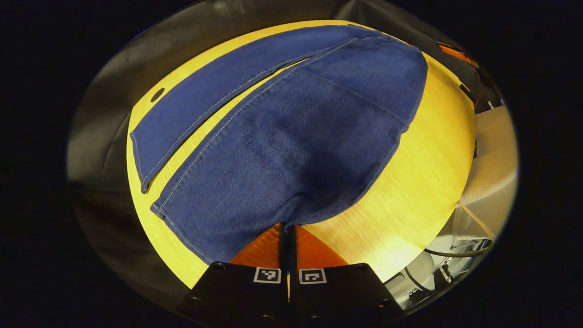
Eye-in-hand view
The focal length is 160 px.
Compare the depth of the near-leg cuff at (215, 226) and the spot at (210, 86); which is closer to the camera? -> The closer one is the near-leg cuff at (215, 226).
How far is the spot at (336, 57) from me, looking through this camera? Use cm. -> 19.0 centimetres, roughly.
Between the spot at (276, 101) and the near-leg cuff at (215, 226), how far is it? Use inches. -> They're about 7.0 inches apart.
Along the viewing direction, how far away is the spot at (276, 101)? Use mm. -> Estimated at 171 millimetres.
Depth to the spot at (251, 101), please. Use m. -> Close to 0.177 metres.
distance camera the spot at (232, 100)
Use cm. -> Roughly 19.1 centimetres.
